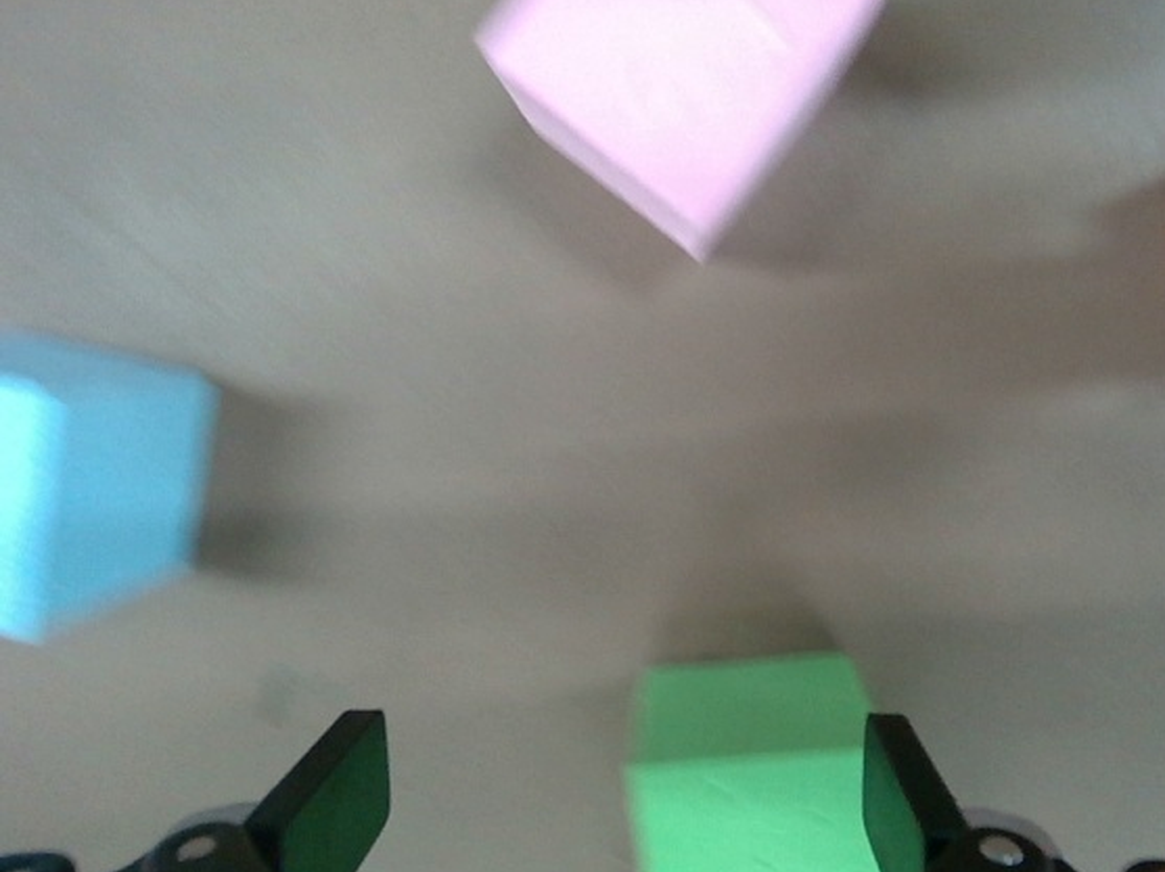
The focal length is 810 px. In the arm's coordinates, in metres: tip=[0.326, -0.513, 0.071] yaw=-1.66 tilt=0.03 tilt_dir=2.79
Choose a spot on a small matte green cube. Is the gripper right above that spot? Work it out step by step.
Small matte green cube: pixel (754, 799)
Where the gripper would land: (643, 626)
Error right in the image ~ 0.028 m
Error up in the image ~ -0.024 m
Image right, in the arm's axes = (cos(yaw), sin(yaw)) = (cos(-1.66), sin(-1.66)) = (-0.089, -0.996)
Image up, in the arm's axes = (-sin(yaw), cos(yaw)) = (0.996, -0.089)
Move = error right * image right + error up * image up = 0.028 * (-0.089, -0.996) + (-0.024) * (0.996, -0.089) = (-0.026, -0.026) m
Goal = tip + move = (0.326, -0.513) + (-0.026, -0.026) = (0.300, -0.539) m
Length of the move = sqrt((-0.026)**2 + (-0.026)**2) = 0.037 m
Lined up (within 0.02 m)? 0.037 >= 0.02, so no
